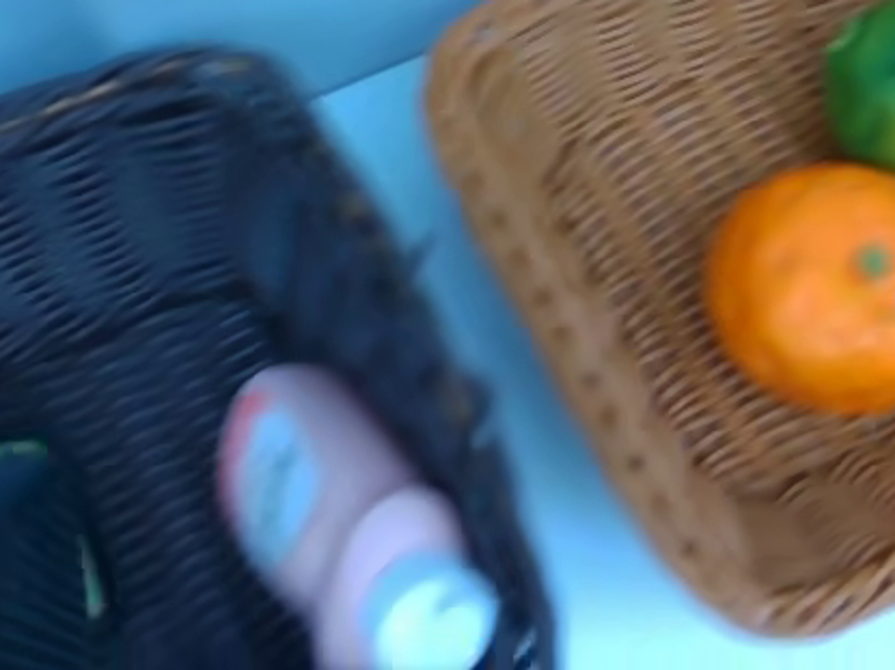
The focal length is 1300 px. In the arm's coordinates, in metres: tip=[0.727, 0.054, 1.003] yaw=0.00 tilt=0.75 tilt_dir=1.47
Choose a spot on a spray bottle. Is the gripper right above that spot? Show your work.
Spray bottle: pixel (343, 522)
Going straight down, the gripper lands at: (417, 566)
Gap right in the image ≈ -0.015 m
Gap up in the image ≈ 0.010 m
Image right, in the arm's axes = (cos(yaw), sin(yaw)) = (cos(0.00), sin(0.00)) = (1.000, 0.000)
Image up, in the arm's axes = (-sin(yaw), cos(yaw)) = (0.000, 1.000)
Move = gap right * image right + gap up * image up = -0.015 * (1.000, 0.000) + 0.010 * (0.000, 1.000) = (-0.015, 0.010) m
New position = tip + move = (0.727, 0.054) + (-0.015, 0.010) = (0.712, 0.064) m
Length of the move = sqrt((-0.015)^2 + 0.010^2) = 0.018 m
Lined up (within 0.02 m)? 0.018 < 0.02, so yes
